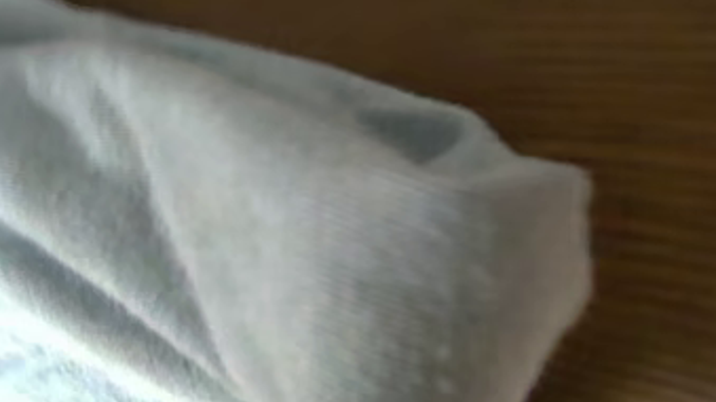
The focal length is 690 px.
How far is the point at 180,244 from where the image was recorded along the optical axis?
0.11 m

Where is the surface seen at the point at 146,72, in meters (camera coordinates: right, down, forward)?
(-0.033, -0.020, 0.108)

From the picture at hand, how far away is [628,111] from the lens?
0.09 metres

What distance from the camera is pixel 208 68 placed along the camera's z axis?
0.355 ft

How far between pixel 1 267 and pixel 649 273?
0.363ft

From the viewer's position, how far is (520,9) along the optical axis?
91 mm

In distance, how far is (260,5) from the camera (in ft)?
0.36

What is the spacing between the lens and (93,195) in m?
0.12

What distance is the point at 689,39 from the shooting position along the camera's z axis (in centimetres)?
8.2

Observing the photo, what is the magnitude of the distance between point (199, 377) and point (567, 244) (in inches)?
2.48

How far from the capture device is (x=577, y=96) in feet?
0.29

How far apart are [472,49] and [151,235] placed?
0.06 metres

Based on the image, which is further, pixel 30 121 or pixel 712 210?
pixel 30 121

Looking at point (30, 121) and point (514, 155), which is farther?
point (30, 121)

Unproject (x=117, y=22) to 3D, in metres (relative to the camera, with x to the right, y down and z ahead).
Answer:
(-0.043, -0.032, 0.123)

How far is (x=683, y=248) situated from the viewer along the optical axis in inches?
3.37

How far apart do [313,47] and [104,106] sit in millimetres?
36

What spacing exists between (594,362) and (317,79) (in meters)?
0.06

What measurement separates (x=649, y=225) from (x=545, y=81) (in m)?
0.02

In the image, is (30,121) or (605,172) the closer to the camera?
(605,172)

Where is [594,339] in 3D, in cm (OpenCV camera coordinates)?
(3.2, 1.9, 9.3)
